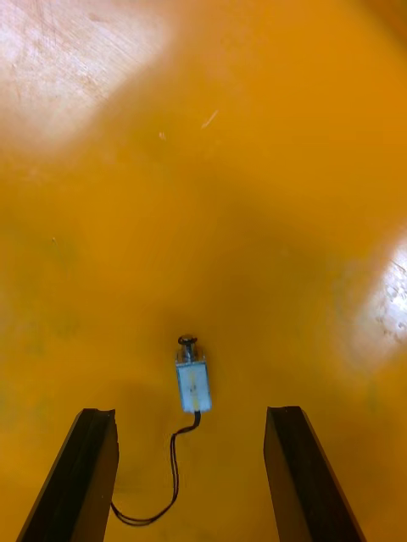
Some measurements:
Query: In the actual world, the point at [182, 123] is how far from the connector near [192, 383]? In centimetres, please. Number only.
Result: 8.7
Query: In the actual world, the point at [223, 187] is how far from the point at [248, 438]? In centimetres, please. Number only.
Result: 10.4
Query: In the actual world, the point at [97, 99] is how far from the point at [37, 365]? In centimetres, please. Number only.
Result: 9.4
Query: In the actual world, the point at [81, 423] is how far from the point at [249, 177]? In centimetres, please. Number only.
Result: 8.9
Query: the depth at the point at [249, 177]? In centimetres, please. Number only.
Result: 10.9
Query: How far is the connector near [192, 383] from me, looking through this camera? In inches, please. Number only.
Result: 4.6
